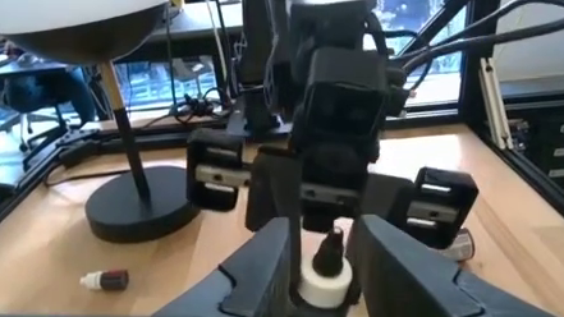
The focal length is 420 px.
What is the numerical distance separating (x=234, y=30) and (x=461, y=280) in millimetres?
967

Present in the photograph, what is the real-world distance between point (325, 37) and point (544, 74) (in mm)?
3807

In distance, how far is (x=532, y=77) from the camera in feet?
11.220

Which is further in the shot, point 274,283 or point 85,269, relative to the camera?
point 85,269

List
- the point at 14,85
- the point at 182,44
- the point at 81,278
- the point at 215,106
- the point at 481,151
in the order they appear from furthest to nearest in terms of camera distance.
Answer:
the point at 14,85 > the point at 182,44 > the point at 215,106 > the point at 481,151 > the point at 81,278

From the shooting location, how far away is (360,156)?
0.880 ft

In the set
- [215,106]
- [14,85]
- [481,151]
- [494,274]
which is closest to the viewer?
[494,274]

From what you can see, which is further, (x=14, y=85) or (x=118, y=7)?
(x=14, y=85)

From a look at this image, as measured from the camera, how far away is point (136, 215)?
511 mm

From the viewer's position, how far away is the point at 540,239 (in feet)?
1.490

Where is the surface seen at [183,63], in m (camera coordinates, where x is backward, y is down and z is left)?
(-1.099, -0.252, 0.262)

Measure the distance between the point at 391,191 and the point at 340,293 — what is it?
8.4cm

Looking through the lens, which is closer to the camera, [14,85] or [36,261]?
[36,261]

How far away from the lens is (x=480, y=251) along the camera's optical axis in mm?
444

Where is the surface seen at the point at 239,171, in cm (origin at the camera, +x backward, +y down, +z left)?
(-26.9, 0.9, 2.8)

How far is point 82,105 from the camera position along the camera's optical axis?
2478mm

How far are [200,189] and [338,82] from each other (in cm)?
11.1

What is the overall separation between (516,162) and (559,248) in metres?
0.194

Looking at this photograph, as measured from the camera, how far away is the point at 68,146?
2.451ft

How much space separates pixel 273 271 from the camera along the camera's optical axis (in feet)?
0.244

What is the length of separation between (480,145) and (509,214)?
0.200 meters

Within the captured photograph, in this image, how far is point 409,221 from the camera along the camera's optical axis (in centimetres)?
26.6

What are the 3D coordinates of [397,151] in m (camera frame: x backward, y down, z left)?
(-0.675, -0.011, -0.186)
